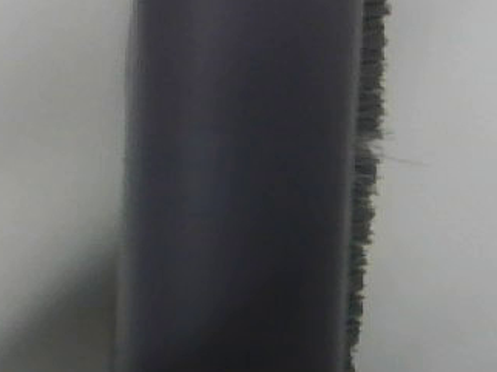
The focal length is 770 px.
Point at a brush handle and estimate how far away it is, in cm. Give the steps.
Position in the image: (243, 59)
Edges: (120, 289), (345, 300)
Span in the image = sqrt((345 - 120)^2 + (300 - 289)^2) = 225 px
Real span: about 2.9 cm
Distance from the camera = focal length * real span / span in the image = 770 * 2.9 / 225 = 9.9 cm
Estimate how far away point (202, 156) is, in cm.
9.6
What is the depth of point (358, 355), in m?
0.18
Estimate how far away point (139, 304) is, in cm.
9.6
